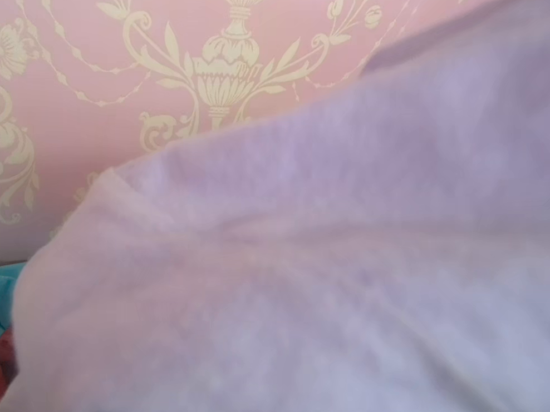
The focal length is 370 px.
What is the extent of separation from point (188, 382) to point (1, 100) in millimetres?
329

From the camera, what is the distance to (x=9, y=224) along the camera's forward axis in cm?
36.7

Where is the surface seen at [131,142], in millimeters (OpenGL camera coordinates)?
(-155, 64, -381)

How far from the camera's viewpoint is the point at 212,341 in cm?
9.7

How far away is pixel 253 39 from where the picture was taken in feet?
1.248

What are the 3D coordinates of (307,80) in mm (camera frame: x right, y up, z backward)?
(35, 139, -449)

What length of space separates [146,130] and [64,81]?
0.326 feet

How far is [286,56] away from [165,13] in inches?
5.84

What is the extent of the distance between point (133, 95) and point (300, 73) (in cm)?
19.4

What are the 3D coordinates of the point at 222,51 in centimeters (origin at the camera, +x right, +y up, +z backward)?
(-5.3, 15.0, -37.1)

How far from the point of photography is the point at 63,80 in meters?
0.306

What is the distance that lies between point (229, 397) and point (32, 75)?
32.0cm

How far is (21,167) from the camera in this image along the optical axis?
0.336 meters

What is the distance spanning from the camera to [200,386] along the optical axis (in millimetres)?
80

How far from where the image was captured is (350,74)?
0.474 meters

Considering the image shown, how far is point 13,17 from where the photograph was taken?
0.838 ft

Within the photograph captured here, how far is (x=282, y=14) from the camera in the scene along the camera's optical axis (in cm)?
37.9
